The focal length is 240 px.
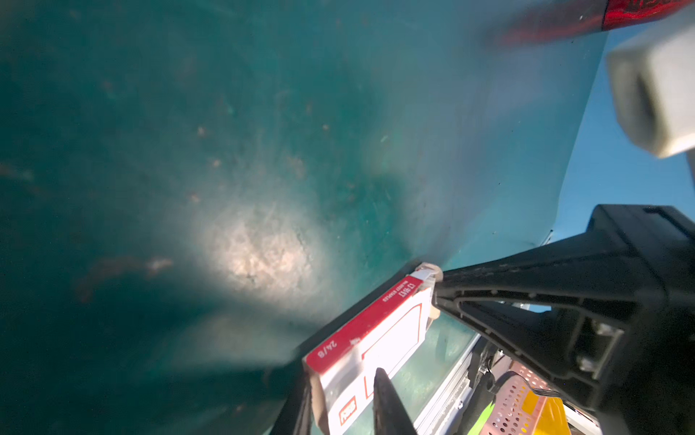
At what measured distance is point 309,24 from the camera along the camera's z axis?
0.198ft

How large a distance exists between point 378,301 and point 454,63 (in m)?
0.105

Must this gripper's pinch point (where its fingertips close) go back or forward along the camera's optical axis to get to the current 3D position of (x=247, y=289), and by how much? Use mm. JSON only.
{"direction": "back", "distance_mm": 26}

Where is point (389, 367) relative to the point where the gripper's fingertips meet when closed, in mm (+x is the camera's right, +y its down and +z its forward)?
(22, 11, 23)

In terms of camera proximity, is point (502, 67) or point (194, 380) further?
point (502, 67)

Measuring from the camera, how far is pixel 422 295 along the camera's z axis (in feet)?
0.408

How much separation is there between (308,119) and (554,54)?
25.1cm

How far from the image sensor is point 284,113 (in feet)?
0.204

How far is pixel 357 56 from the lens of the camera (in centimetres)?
7.2

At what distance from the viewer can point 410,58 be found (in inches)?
3.44

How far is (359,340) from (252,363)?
0.040 m

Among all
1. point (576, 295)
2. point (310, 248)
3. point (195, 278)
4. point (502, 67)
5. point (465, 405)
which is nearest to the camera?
point (195, 278)

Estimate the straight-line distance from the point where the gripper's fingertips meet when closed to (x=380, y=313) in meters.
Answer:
0.027

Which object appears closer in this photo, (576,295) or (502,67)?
(576,295)

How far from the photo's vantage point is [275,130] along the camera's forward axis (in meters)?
0.062

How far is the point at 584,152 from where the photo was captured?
1.386 ft

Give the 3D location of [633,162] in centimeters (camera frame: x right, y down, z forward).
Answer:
(45.8, -10.1, 38.5)

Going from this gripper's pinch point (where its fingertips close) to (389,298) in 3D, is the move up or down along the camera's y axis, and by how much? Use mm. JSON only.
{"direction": "up", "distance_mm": 20}

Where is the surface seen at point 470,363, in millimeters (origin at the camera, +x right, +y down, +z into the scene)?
(155, 153, 298)

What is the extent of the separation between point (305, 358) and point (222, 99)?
0.081 meters

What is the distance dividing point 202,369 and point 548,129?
35.2 centimetres

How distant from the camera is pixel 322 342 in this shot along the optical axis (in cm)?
9.6

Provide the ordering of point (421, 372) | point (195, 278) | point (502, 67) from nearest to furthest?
point (195, 278)
point (502, 67)
point (421, 372)

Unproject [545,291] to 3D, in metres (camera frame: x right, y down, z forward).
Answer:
(0.089, 0.026, 0.107)

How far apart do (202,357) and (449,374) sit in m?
0.261

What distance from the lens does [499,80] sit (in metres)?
0.141
